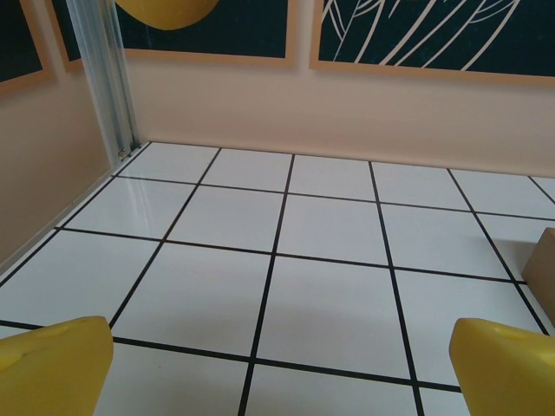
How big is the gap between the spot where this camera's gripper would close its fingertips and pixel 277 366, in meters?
0.133

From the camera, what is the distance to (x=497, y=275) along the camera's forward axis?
0.929ft

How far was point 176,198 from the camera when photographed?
362 millimetres

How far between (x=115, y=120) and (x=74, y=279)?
285 mm

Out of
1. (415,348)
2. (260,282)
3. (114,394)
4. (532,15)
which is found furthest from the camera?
(532,15)

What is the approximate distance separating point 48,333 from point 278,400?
0.149 meters

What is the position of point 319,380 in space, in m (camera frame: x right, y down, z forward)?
(0.026, 0.102, 0.204)

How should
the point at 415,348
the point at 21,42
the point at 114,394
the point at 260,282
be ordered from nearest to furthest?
the point at 114,394
the point at 415,348
the point at 260,282
the point at 21,42

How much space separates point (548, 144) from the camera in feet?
1.453

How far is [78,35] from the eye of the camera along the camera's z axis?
0.404m

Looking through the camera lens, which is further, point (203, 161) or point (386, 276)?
point (203, 161)

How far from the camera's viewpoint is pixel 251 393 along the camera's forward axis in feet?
0.644

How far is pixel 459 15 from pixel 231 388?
43.9 centimetres

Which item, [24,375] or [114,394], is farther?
[114,394]

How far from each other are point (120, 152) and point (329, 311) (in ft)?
1.266

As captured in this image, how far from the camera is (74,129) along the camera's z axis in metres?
0.408

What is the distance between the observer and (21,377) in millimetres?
63

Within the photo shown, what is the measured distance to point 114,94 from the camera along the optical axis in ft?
1.508

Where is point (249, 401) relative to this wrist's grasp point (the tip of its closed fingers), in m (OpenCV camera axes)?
(-0.016, 0.074, 0.099)

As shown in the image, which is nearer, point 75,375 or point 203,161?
point 75,375

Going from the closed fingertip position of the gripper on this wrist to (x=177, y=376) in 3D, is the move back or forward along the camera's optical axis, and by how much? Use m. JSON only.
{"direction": "forward", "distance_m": 0.110}

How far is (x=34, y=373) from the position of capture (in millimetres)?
66

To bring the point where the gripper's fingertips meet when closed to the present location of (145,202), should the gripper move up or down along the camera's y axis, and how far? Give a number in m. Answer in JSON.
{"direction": "up", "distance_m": 0.042}

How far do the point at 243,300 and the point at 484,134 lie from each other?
0.393m

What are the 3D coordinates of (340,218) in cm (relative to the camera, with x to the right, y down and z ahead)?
(6.4, 0.9, 34.2)

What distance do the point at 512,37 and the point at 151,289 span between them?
1.518 feet

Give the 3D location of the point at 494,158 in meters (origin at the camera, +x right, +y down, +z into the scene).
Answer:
(0.297, -0.070, 0.461)
